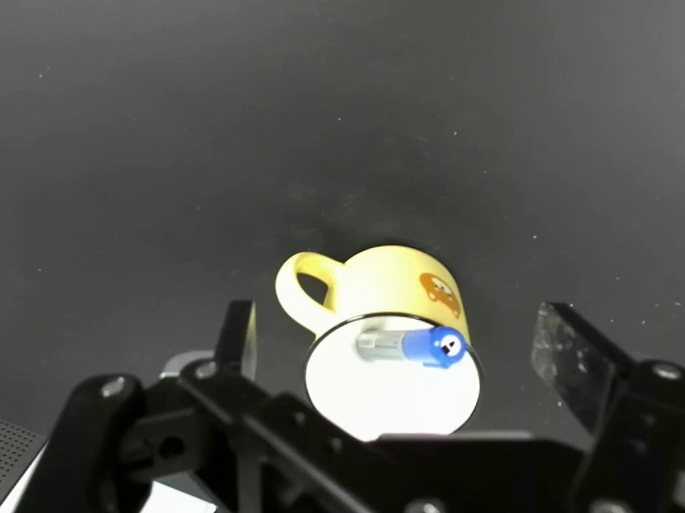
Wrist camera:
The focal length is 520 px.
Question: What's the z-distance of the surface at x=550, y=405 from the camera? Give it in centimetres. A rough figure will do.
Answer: Close to 39cm.

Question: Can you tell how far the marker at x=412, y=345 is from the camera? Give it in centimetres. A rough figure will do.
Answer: I'd say 26cm.

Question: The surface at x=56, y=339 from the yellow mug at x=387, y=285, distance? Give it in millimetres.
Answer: They're about 290mm apart.

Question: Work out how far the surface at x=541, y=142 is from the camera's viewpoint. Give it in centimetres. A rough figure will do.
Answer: About 30cm.

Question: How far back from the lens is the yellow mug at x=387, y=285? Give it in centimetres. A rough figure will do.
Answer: Looks like 29cm.

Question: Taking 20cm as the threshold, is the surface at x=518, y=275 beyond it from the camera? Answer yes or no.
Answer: yes

